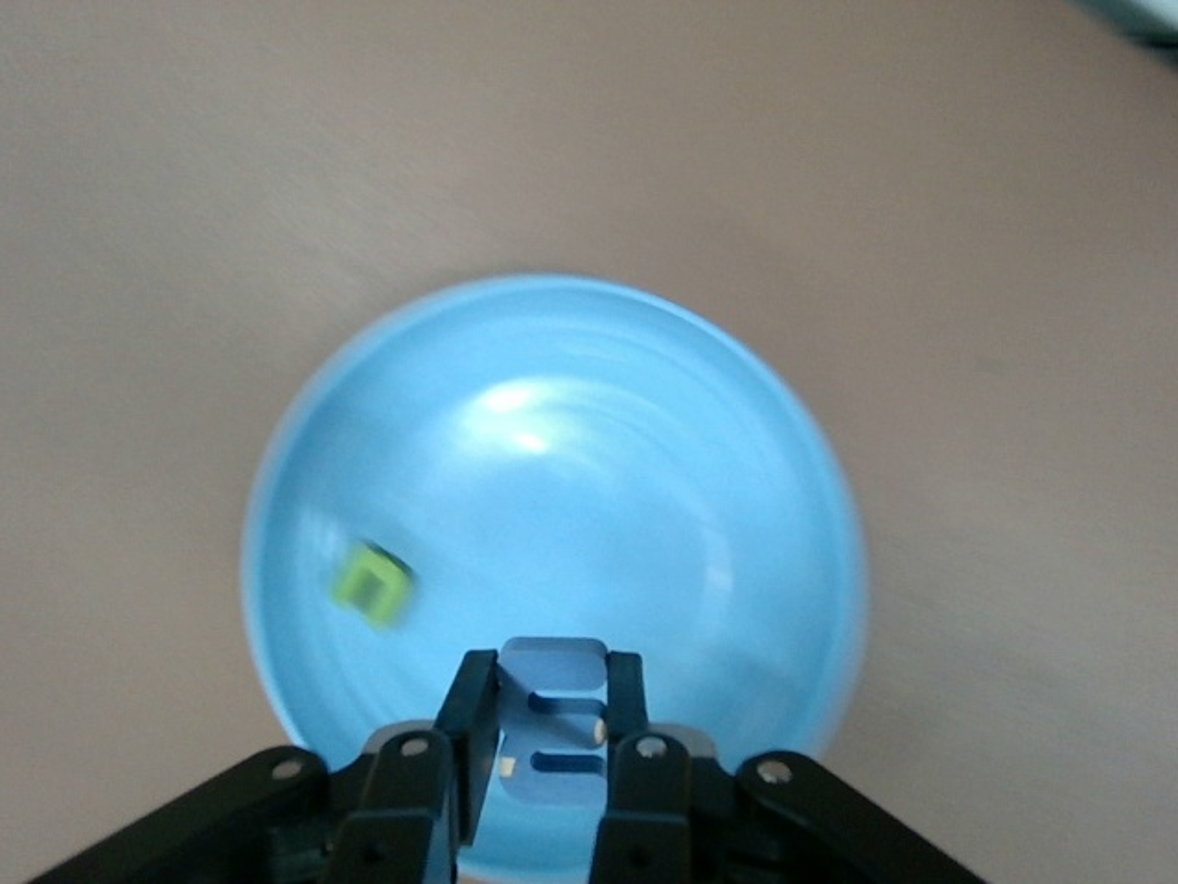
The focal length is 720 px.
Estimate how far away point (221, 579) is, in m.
0.26
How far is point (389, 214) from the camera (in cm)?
25.3
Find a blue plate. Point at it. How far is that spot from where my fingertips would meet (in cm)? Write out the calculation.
Where the fingertips would meet: at (550, 719), depth ≈ 16.4 cm
Blue plate: at (575, 461), depth ≈ 24.9 cm
Ahead = object depth − fingertip depth = 24.9 − 16.4 = 8.5 cm
Right of the fingertips ≈ 0.3 cm
Down from the fingertips ≈ -5.8 cm
Straight-line distance = √(ahead² + right² + down²) = √(8.5² + 0.3² + (-5.8)²) = 10.3 cm
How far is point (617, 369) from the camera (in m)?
0.24
